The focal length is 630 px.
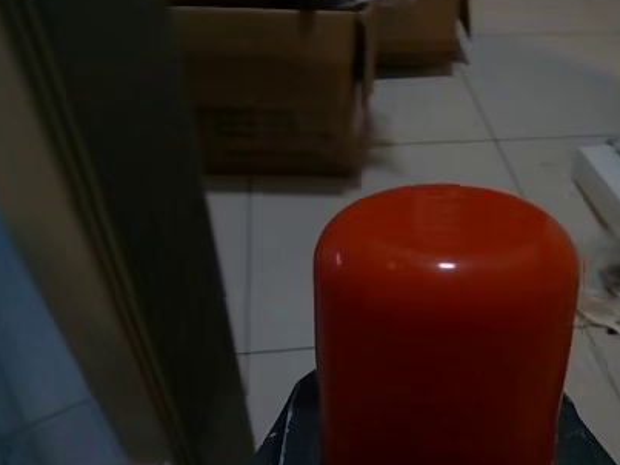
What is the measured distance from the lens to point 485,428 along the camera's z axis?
0.194ft

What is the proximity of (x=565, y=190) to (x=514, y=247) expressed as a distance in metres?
1.284

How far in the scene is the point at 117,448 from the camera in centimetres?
47.4

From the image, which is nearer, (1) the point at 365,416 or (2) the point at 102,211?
(1) the point at 365,416

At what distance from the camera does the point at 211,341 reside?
0.389m

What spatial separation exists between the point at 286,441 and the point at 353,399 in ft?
0.058

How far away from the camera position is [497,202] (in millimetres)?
70

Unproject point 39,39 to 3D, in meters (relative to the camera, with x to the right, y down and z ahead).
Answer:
(-0.096, -0.069, 0.237)

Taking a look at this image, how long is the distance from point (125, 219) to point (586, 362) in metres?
0.841

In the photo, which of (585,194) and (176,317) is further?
(585,194)

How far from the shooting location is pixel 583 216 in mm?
1180

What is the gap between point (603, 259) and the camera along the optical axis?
1.075 m

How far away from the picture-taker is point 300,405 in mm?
83

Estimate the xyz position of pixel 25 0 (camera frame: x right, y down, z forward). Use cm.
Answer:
(-9.7, -7.9, 22.7)

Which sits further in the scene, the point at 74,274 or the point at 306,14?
the point at 306,14

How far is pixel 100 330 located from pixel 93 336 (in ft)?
0.038

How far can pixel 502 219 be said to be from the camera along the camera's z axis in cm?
6.6

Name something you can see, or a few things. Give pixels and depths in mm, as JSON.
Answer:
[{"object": "red cap", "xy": [446, 341], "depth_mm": 57}]
